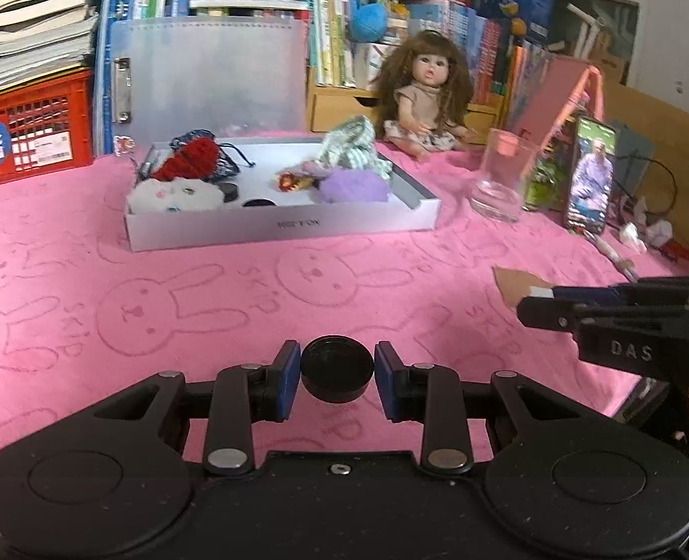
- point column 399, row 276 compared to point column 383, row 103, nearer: point column 399, row 276
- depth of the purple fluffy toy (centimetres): 36.0
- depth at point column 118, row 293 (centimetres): 23.5
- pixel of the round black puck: column 336, row 369
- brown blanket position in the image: Not in the image.
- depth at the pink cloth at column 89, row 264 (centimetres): 25.5
